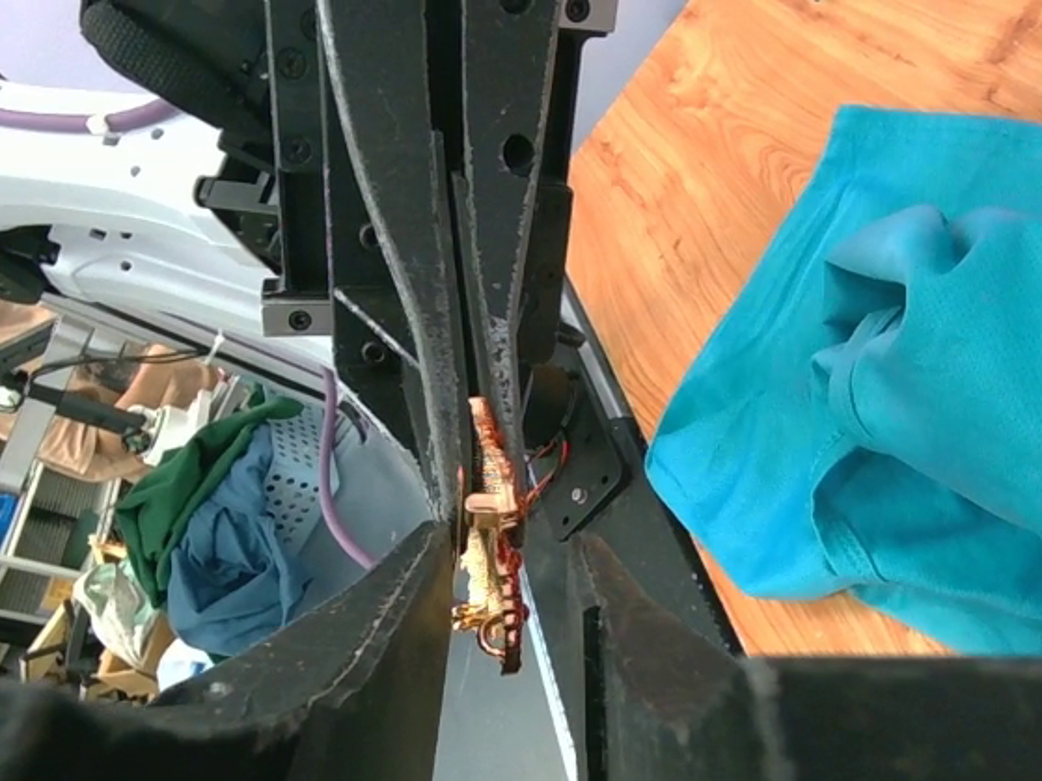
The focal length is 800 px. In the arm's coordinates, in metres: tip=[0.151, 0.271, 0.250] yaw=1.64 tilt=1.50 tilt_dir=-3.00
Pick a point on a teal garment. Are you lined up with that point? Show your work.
Teal garment: at (1000, 424)
Where the gripper would land, going straight down: (508, 539)
Offset right in the image ≈ 0.055 m
Offset up in the image ≈ 0.051 m
Image right, in the arm's axes = (cos(yaw), sin(yaw)) = (cos(1.64), sin(1.64)) = (-0.069, 0.998)
Image up, in the arm's axes = (-sin(yaw), cos(yaw)) = (-0.998, -0.069)
Move = offset right * image right + offset up * image up = 0.055 * (-0.069, 0.998) + 0.051 * (-0.998, -0.069) = (-0.055, 0.051) m
New position = tip + move = (0.151, 0.271) + (-0.055, 0.051) = (0.096, 0.322) m
Length of the move = sqrt((-0.055)^2 + 0.051^2) = 0.075 m
Lined up (within 0.02 m)? 0.075 >= 0.02, so no
